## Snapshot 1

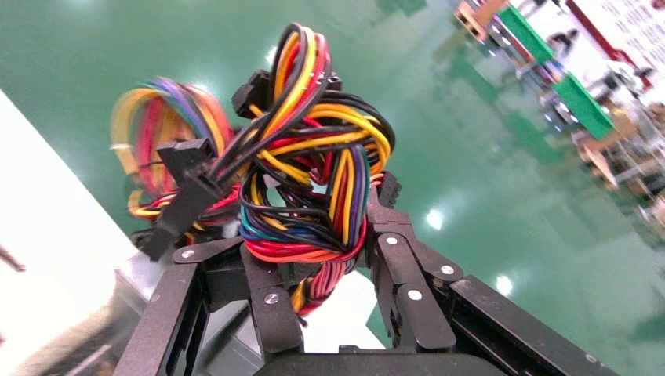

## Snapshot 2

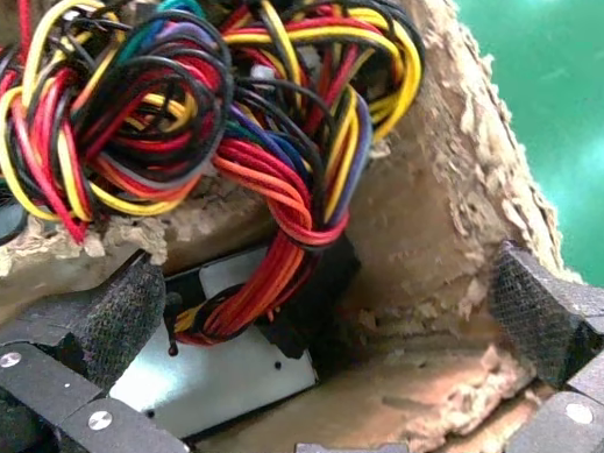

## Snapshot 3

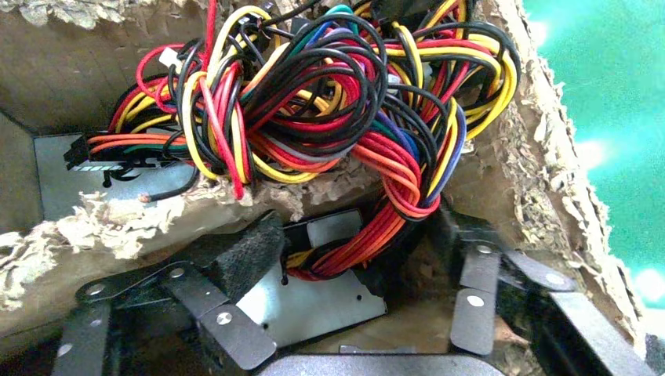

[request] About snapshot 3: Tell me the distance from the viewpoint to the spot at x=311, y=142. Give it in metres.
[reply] 0.11m
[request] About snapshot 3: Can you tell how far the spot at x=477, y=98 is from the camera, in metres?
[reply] 0.13m
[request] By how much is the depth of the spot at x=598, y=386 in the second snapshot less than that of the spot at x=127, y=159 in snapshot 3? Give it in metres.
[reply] 0.07m
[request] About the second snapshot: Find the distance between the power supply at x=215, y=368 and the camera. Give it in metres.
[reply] 0.21m
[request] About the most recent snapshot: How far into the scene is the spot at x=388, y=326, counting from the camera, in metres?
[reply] 0.18m
